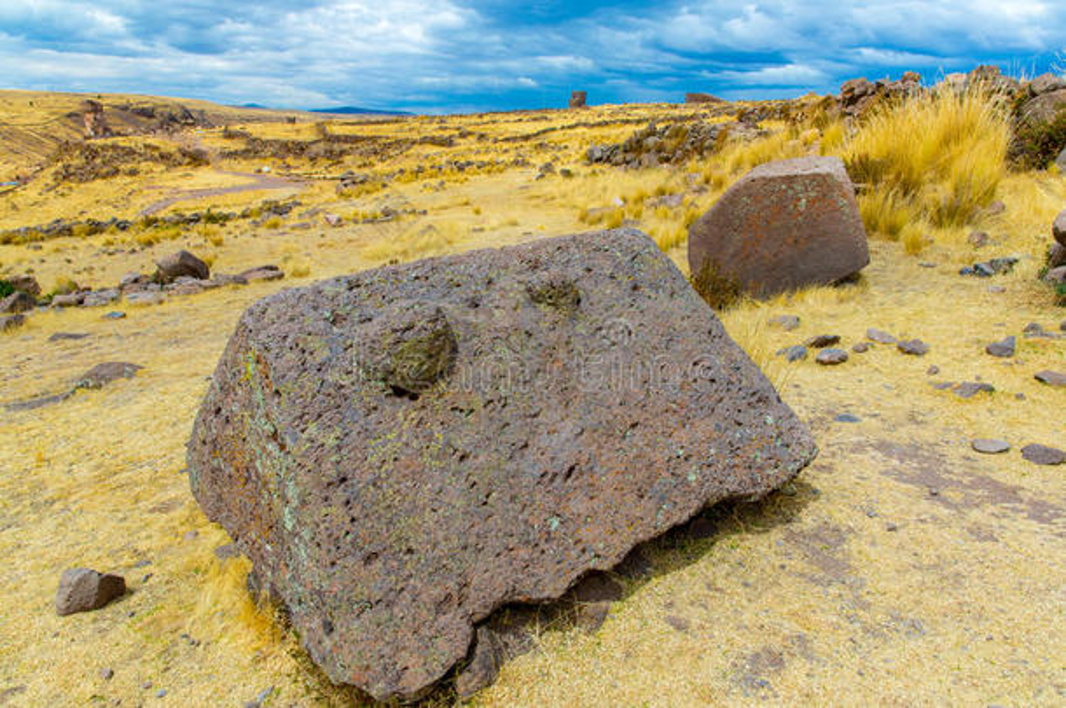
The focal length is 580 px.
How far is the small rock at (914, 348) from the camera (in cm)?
450.6
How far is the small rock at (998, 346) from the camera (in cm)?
424.6
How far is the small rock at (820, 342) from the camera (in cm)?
475.8
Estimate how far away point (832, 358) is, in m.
4.50
